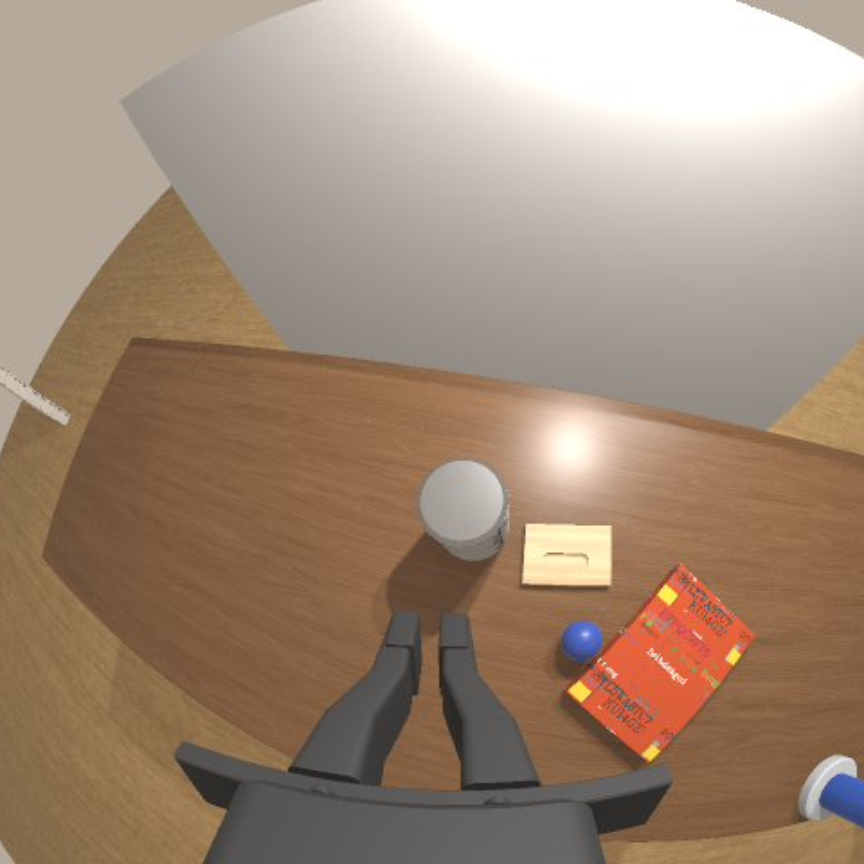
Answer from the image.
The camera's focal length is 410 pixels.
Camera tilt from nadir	27°
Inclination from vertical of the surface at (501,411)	90°
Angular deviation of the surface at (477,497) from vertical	90°
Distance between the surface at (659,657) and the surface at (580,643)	3 in
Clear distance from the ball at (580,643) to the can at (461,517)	4 in
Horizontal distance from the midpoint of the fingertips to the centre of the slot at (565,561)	4 in
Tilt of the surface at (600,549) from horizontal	0°
